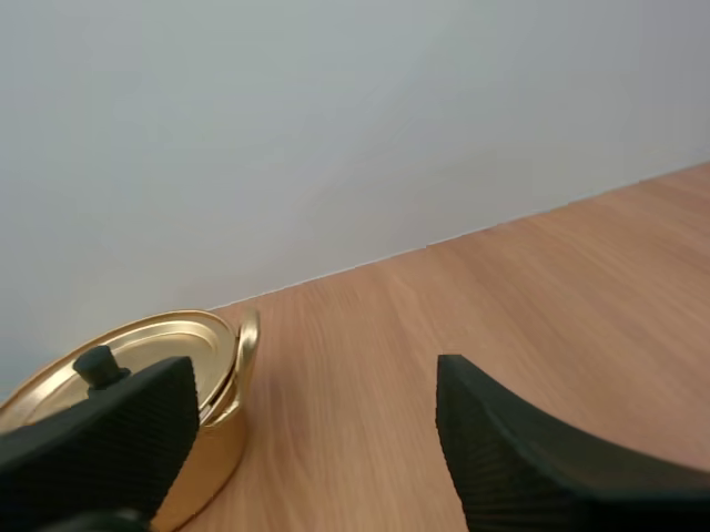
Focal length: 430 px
Query: Which is farther out, the surface at (88, 139) or the surface at (143, 345)?
Result: It's the surface at (88, 139).
Query: Tell me how far it is between the surface at (298, 72) and the surface at (88, 139). I need it in millimeters.
Result: Roughly 208 millimeters in a straight line.
Query: Say which is more distant from the camera: the surface at (343, 349) or the surface at (492, 463).
Result: It would be the surface at (343, 349).
